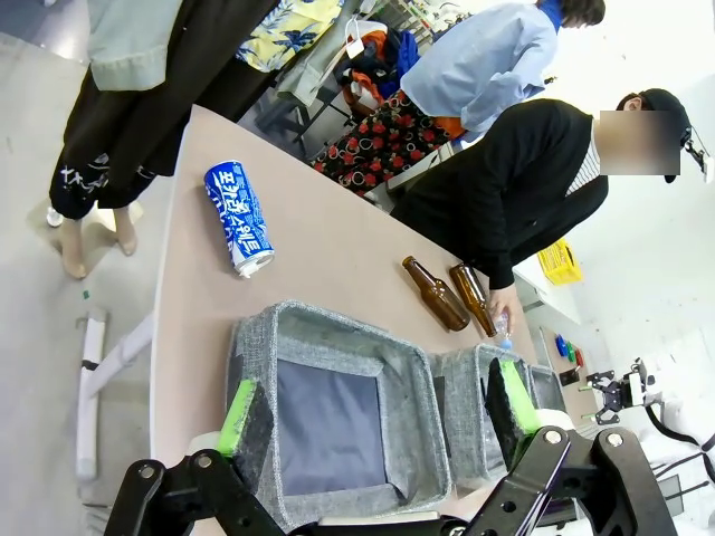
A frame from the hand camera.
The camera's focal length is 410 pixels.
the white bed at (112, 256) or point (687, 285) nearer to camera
There isn't a white bed in this view.
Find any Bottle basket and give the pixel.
(336, 324)
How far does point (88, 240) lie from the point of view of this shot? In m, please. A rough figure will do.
1.1 m or so.
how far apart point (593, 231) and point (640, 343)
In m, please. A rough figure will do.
~0.8 m
